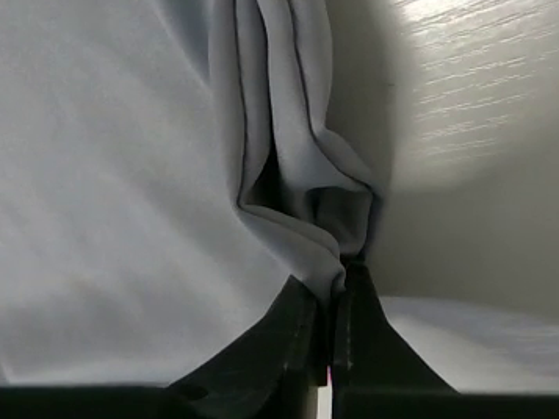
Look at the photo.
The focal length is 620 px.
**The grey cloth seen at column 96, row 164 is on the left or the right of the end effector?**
Left.

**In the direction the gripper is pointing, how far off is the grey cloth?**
39mm.

